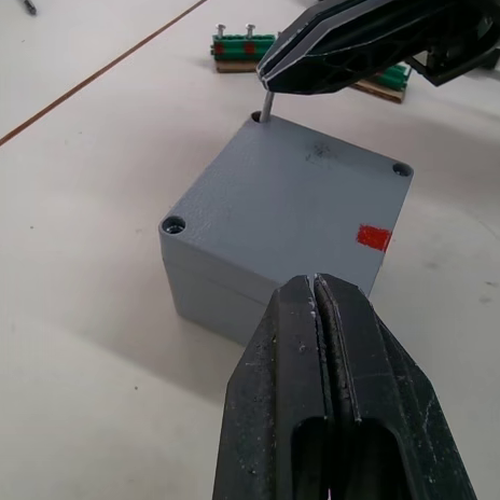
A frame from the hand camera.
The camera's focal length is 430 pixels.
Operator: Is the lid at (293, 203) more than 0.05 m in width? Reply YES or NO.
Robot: YES.
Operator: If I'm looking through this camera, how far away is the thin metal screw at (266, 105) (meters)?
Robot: Approx. 0.17 m.
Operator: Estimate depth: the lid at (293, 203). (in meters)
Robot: Approx. 0.15 m.
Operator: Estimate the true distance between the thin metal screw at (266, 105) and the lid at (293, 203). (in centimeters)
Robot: Approx. 5 cm.
